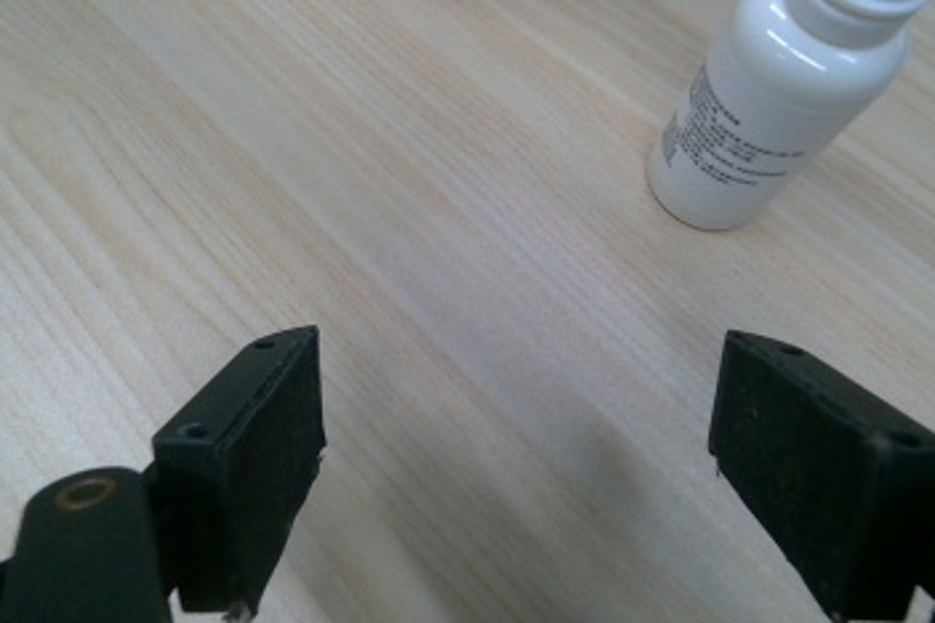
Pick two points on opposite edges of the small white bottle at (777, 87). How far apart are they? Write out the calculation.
Actual size ≈ 2.8 cm
Opposite edges: (725, 36), (829, 139)
Size in pixels = √((829 - 725)² + (139 - 36)²) = 146 px
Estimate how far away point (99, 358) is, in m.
0.13
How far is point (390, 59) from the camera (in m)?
0.16
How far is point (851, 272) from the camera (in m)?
0.14
